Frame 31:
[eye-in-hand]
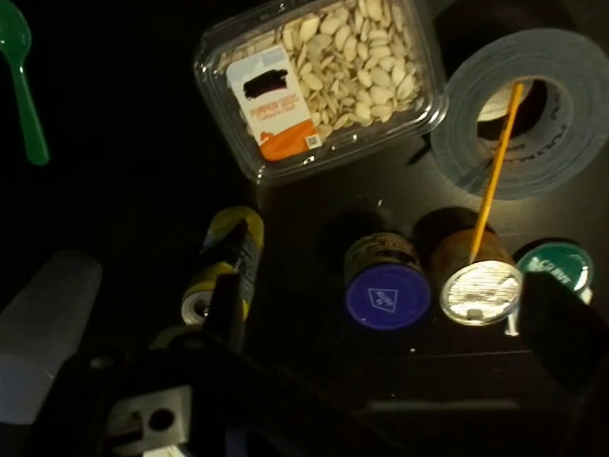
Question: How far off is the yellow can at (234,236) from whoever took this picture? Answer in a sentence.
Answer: Relative to the camera, the yellow can at (234,236) sits at a depth of 50cm.

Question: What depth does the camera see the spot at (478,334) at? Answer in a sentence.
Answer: The spot at (478,334) sits 65cm from the camera.

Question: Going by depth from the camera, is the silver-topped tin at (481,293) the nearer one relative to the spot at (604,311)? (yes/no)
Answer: yes

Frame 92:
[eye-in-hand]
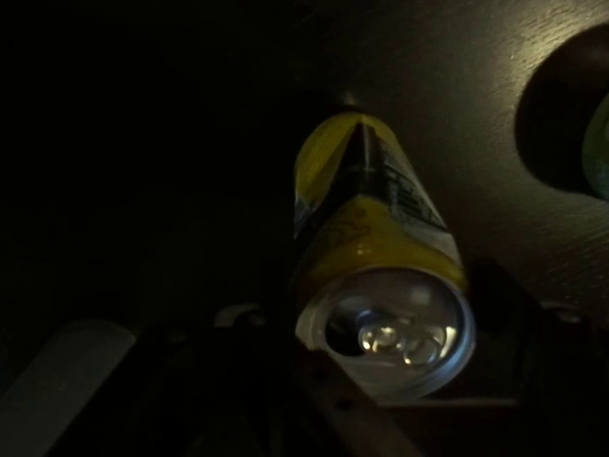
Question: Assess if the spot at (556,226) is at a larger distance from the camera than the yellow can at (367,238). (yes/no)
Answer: yes

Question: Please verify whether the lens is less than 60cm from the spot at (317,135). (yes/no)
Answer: yes

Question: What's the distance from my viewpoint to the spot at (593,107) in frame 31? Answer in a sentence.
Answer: From the look of it, the spot at (593,107) in frame 31 is 44cm from the camera.

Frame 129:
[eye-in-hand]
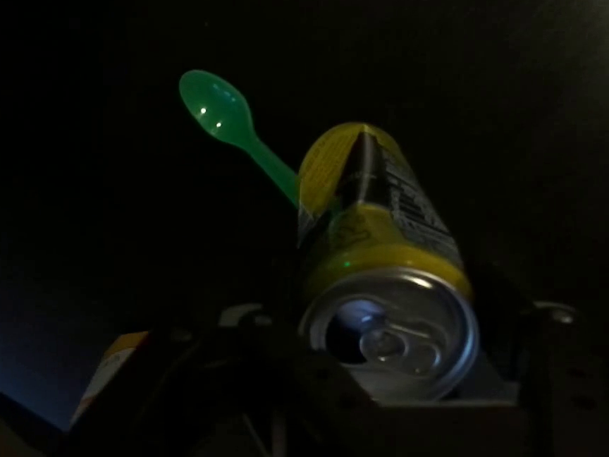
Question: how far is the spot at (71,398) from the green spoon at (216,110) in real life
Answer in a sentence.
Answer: Taking depth into account, the green spoon at (216,110) and the spot at (71,398) are 29cm apart.

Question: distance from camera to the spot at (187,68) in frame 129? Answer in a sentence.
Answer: The spot at (187,68) in frame 129 appears at a camera distance of 32cm.

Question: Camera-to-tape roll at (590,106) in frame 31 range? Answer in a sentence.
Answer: Seen from the camera, the tape roll at (590,106) in frame 31 lies at a depth of 44cm.

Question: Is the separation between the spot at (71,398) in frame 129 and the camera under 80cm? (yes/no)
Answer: yes

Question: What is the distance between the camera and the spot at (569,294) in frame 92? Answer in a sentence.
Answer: The spot at (569,294) in frame 92 is at a depth of 32cm.

